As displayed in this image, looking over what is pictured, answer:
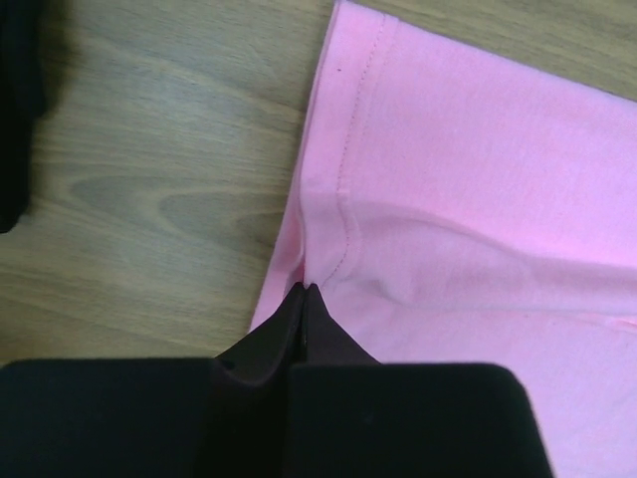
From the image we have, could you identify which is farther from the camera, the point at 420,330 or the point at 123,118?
the point at 420,330

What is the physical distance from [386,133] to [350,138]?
1.5 cm

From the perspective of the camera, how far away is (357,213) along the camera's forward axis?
0.570 ft

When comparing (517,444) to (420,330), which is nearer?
(517,444)

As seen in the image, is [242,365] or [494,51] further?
[494,51]

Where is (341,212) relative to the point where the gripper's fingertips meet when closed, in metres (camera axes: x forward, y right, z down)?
(0.023, 0.015, -0.030)

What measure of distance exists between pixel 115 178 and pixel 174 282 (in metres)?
0.051

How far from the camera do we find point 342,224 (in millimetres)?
174

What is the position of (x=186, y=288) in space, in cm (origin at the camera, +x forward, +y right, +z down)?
(17.8, -6.2, 2.0)

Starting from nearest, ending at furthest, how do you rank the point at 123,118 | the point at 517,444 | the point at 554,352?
the point at 517,444 → the point at 123,118 → the point at 554,352

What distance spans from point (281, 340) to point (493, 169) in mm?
131

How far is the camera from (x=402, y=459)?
2.9cm

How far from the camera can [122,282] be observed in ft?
0.573

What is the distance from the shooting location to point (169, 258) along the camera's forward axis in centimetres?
17.3

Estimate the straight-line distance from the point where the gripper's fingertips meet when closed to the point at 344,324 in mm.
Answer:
50

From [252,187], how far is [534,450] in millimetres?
151

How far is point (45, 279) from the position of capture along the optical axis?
0.561ft

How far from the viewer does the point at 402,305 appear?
0.620 feet

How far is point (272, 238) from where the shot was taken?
17.5cm

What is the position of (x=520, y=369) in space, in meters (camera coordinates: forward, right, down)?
(0.207, 0.107, 0.067)

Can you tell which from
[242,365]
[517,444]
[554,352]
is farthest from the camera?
[554,352]

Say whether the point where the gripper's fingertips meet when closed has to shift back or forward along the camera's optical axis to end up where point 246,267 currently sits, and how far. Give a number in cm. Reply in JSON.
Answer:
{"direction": "forward", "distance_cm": 2.9}

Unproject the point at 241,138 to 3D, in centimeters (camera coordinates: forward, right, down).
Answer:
(16.1, -3.3, -4.4)

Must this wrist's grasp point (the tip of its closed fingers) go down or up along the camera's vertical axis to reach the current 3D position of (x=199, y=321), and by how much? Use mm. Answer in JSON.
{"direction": "down", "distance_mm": 20}

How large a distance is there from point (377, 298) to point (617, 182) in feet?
0.406

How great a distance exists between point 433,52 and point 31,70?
0.487 ft

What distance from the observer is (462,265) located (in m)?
0.181
